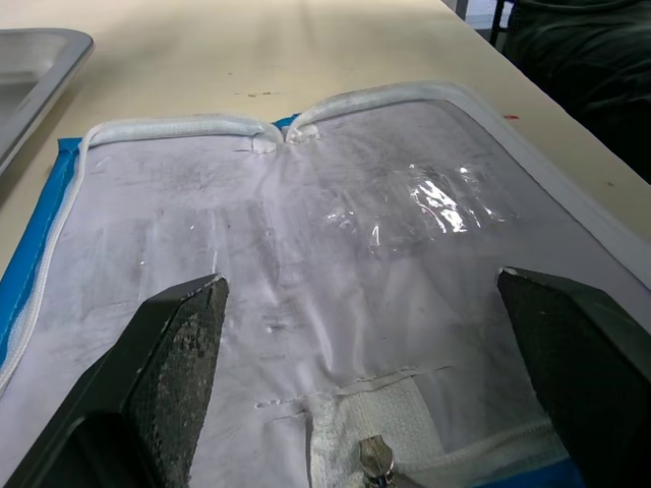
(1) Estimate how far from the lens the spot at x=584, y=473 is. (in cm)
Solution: approximately 6.9 centimetres
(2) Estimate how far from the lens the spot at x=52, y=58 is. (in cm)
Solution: approximately 24.2 centimetres
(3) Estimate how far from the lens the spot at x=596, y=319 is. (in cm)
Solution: approximately 6.6 centimetres
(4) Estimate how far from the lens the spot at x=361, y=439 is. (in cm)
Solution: approximately 8.5 centimetres
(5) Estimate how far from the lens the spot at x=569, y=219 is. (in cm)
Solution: approximately 12.3 centimetres
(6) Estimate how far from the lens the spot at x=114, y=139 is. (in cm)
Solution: approximately 17.6 centimetres
